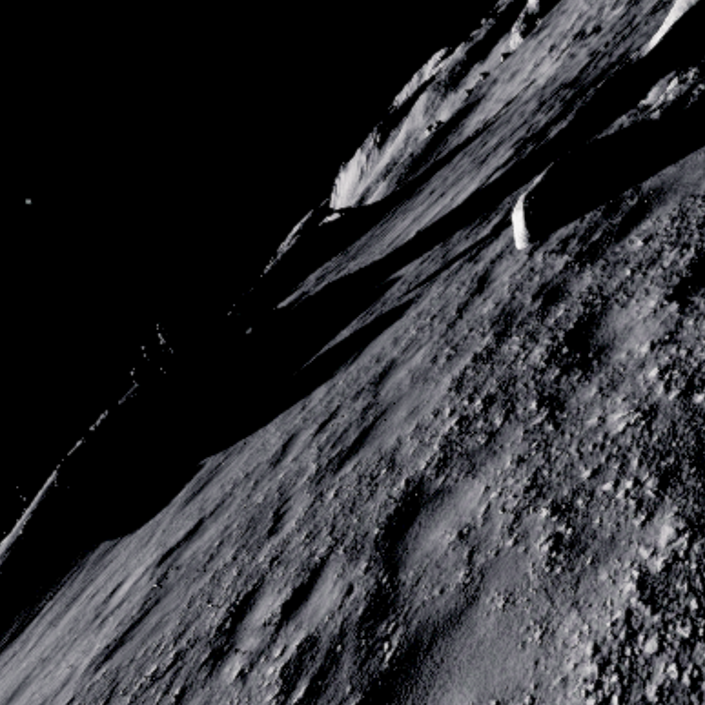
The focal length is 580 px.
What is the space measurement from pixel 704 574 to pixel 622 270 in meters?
3.75

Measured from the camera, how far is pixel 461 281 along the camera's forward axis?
9.89 m

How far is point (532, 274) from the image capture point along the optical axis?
740 centimetres

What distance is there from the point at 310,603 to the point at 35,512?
1992 centimetres

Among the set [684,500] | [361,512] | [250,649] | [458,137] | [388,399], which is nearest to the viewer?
[684,500]

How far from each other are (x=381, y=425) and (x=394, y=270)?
10.5 m

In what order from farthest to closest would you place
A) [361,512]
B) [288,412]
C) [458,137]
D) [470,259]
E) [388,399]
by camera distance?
[458,137], [288,412], [470,259], [388,399], [361,512]

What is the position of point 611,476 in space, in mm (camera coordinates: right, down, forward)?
(1526, 733, 3268)

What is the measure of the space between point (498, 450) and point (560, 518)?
1.17 metres

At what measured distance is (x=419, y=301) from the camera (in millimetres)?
11011

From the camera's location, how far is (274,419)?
12100 mm

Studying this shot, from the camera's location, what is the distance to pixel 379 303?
14.1 meters

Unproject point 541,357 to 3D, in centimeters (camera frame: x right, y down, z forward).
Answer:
(175, 6, 522)

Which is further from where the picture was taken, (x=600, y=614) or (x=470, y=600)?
(x=470, y=600)

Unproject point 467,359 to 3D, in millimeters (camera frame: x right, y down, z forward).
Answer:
(1338, 99, 6604)

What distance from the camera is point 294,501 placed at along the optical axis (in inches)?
282

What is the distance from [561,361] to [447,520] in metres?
1.73

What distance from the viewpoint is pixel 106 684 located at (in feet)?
22.7

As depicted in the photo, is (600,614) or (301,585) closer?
(600,614)

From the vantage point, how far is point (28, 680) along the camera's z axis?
10.1 metres

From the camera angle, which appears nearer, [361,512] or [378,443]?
[361,512]

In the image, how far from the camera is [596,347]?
4627 millimetres

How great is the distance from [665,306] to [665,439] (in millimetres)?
1571
